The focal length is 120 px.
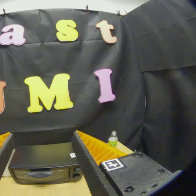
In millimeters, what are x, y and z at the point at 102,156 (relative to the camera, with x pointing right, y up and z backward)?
(9, -61, -105)

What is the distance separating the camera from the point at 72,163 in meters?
0.444

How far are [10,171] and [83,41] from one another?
3.782 feet

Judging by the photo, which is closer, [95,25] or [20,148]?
[20,148]

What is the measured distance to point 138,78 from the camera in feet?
3.929

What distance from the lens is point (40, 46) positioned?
80.8 cm

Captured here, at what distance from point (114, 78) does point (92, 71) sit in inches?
8.24

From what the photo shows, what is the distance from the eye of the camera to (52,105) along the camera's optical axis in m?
0.853

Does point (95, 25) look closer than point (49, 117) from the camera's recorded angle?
No

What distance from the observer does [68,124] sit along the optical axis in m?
0.890

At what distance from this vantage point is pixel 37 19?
31.43 inches

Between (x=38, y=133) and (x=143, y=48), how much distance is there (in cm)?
131.7

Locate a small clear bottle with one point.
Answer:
(112,138)

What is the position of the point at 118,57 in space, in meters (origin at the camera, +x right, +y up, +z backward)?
(0.223, 0.408, -1.100)

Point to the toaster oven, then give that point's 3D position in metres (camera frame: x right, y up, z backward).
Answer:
[45,164], at (-0.182, -0.322, -0.412)

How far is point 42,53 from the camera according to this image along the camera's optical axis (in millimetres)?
819

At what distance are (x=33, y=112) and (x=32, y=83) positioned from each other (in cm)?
24.0

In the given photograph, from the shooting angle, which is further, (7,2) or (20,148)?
(7,2)

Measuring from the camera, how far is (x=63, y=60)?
0.895 meters
